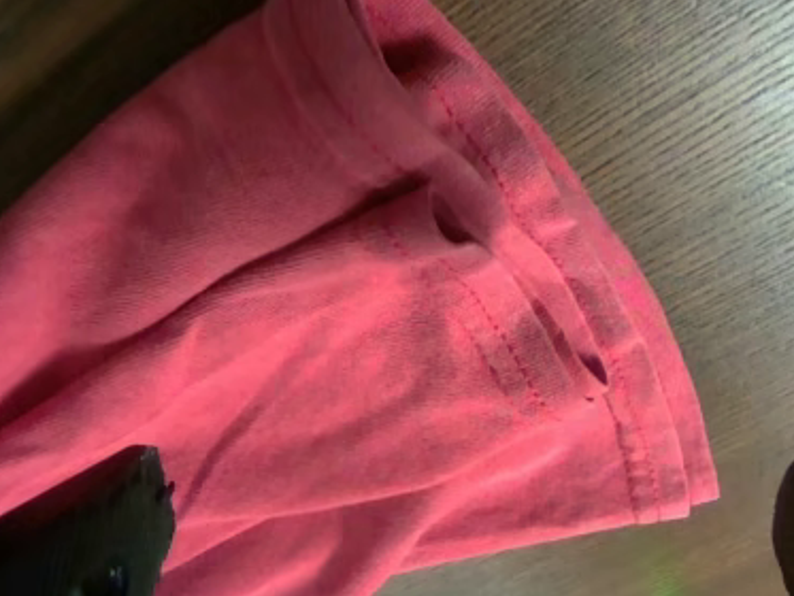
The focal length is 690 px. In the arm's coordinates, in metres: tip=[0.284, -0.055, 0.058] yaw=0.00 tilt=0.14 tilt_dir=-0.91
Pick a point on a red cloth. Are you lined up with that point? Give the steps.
Red cloth: at (305, 288)
Going straight down, the gripper lands at: (451, 274)
Gap right in the picture ≈ -0.029 m
Gap up in the picture ≈ -0.002 m
Picture right, in the arm's axes = (cos(yaw), sin(yaw)) = (cos(0.00), sin(0.00)) = (1.000, 0.000)
Picture up, in the arm's axes = (-sin(yaw), cos(yaw)) = (0.000, 1.000)
Move = gap right * picture right + gap up * picture up = -0.029 * (1.000, 0.000) + (-0.002) * (0.000, 1.000) = (-0.029, -0.002) m
Target = tip + move = (0.284, -0.055) + (-0.029, -0.002) = (0.255, -0.057) m
Distance to move = sqrt((-0.029)^2 + (-0.002)^2) = 0.029 m
Lined up (within 0.02 m)? 0.029 >= 0.02, so no
